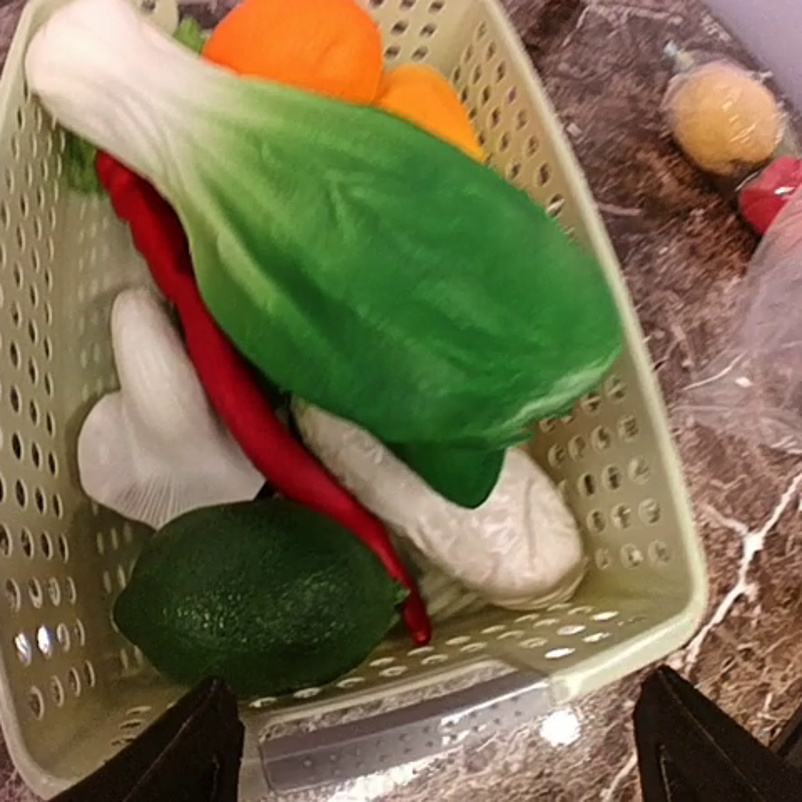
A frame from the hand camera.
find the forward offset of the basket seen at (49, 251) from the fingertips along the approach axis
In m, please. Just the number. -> 0.139
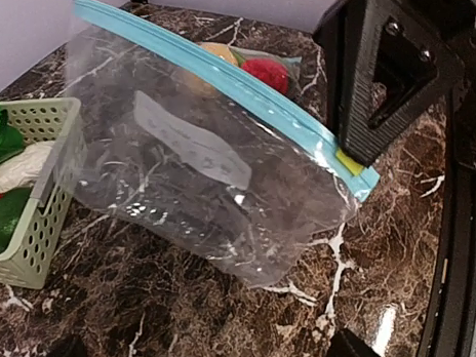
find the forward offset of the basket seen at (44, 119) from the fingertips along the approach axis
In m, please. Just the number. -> 0.327
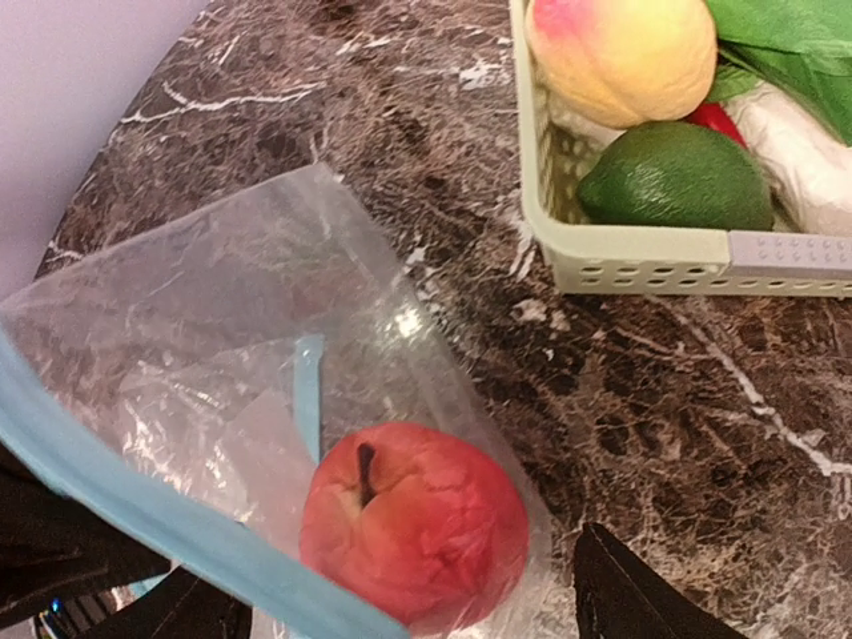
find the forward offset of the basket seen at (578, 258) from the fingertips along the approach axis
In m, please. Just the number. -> 0.062
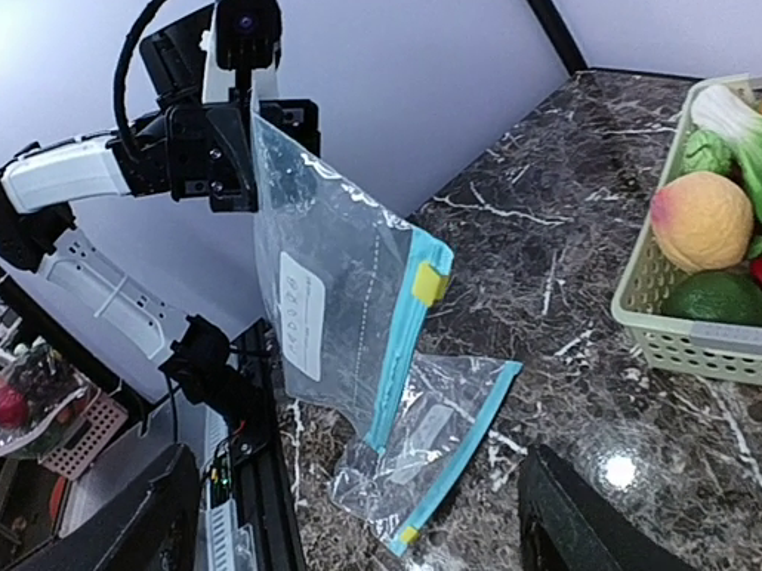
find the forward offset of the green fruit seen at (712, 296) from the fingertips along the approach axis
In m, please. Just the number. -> 0.166
